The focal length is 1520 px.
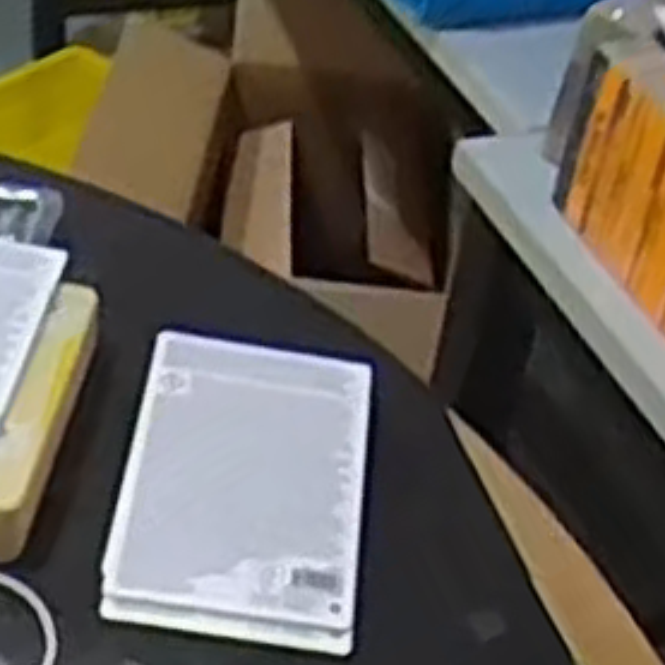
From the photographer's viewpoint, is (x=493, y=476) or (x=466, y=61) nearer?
(x=493, y=476)

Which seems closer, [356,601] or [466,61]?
[356,601]

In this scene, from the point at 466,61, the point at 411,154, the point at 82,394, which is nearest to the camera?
the point at 82,394

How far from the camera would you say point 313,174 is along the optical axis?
1802mm

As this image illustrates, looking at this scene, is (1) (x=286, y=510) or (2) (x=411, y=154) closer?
(1) (x=286, y=510)

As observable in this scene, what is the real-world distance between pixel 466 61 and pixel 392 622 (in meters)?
0.534

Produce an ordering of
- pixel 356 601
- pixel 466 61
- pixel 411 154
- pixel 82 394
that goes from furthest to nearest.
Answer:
pixel 411 154
pixel 466 61
pixel 82 394
pixel 356 601

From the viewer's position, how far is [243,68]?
181.2 cm

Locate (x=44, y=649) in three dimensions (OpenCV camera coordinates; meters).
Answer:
(-0.127, 0.139, 0.667)

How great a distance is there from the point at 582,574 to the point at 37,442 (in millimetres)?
268

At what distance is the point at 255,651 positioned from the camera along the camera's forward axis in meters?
0.690

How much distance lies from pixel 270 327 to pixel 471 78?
355mm

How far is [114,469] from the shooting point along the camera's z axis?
747mm

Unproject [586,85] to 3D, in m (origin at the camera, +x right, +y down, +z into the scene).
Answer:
(0.157, -0.153, 0.942)

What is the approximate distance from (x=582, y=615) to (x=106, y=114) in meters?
1.111

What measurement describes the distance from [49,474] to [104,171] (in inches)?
36.86

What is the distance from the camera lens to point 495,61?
1.093 meters

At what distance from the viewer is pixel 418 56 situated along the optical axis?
46.97 inches

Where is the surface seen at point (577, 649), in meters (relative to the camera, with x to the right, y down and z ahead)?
(0.114, 0.148, 0.720)

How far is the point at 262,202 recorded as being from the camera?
1703mm

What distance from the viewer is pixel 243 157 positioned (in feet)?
5.850

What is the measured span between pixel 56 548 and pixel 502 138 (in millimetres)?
485

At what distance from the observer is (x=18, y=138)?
88.51 inches
